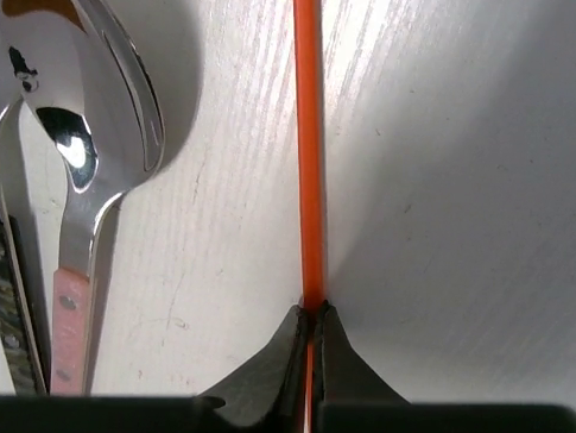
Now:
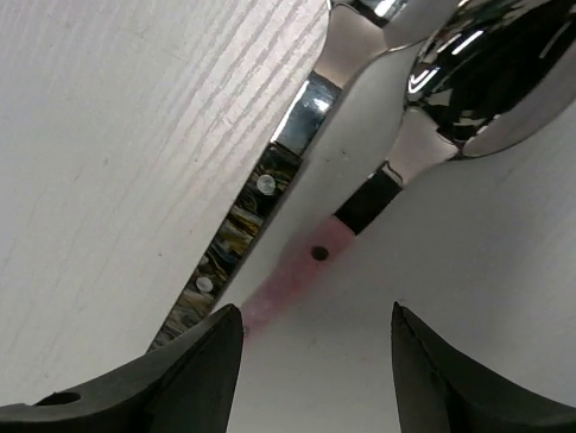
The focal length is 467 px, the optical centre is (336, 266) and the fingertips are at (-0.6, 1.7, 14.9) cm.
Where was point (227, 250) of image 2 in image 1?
[5, 312]
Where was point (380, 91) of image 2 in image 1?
[35, 135]
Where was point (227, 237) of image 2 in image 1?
out of view
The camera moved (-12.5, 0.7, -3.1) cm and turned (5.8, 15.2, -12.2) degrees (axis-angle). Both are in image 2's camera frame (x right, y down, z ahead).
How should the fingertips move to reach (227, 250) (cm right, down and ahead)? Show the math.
Match in image 1: (5, 312)
Lens distortion: small
Corrected for the turn = (5, 312) rotated by (-5.8, -15.2, 12.2) degrees = (-244, 272)
Disparity in x = -244 − 227 = -471 px
Pixels from centre = -244 − 336 = -580 px
Depth = (focal length × move right − pixels from centre × move ahead) / disparity = (467 × (-12.5) − (-580) × (-3.1)) / (-471) = (-5837.5 − 1798) / (-471) = -7635.5 / (-471) = 16.2 cm
Right of the camera = (x − centre x) × depth / focal length = (227 − 336) × 16.2 / 467 = -3.8 cm
Down from the camera = (y − centre y) × depth / focal length = (250 − 266) × 16.2 / 467 = -0.6 cm
From the fingertips = (right, down, depth) − fingertips = (-3.8, -0.6, 16.2) − (-0.6, 1.7, 14.9) = (-3.2, -2.3, 1.3) cm
Between the fingers? no
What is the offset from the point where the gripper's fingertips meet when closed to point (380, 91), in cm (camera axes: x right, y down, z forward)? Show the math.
Match in image 1: (35, 135)
Lens distortion: small
Corrected for the turn = (35, 135) rotated by (-5.8, -15.2, 12.2) degrees = (-124, 73)
Disparity in x = -124 − 380 = -504 px
Pixels from centre = -124 − 336 = -460 px
Depth = (focal length × move right − pixels from centre × move ahead) / disparity = (467 × (-12.5) − (-460) × (-3.1)) / (-504) = (-5837.5 − 1426) / (-504) = -7263.5 / (-504) = 14.4 cm
Right of the camera = (x − centre x) × depth / focal length = (380 − 336) × 14.4 / 467 = 1.4 cm
Down from the camera = (y − centre y) × depth / focal length = (91 − 266) × 14.4 / 467 = -5.4 cm
From the fingertips = (right, down, depth) − fingertips = (1.4, -5.4, 14.4) − (-0.6, 1.7, 14.9) = (2.0, -7.1, -0.5) cm
Between the fingers? no
